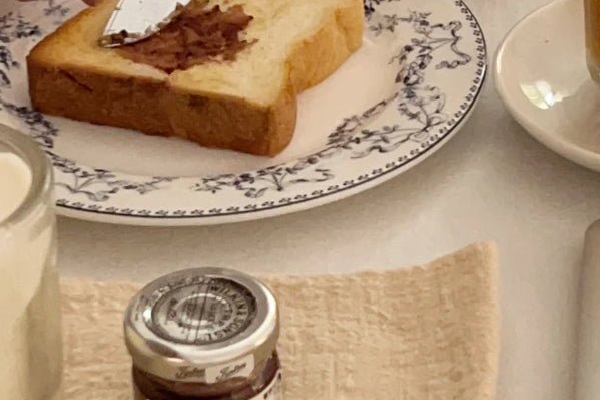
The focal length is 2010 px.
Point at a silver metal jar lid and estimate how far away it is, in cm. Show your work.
Pixel: (202, 327)
Endpoints: (126, 333), (276, 319)
Apparent span = √((276 − 126)² + (333 − 319)²) = 151 px
Actual span ≈ 4.3 cm
Distance from the camera = focal length × actual span / apparent span = 2010 × 4.3 / 151 = 57.2 cm
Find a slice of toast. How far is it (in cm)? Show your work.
Pixel: (205, 86)
Endpoints: (30, 89), (359, 44)
Apparent span = √((359 − 30)² + (89 − 44)²) = 332 px
Actual span ≈ 12.8 cm
Distance from the camera = focal length × actual span / apparent span = 2010 × 12.8 / 332 = 77.5 cm
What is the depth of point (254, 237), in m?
0.708
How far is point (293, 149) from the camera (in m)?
0.759
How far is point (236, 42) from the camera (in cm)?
79.8
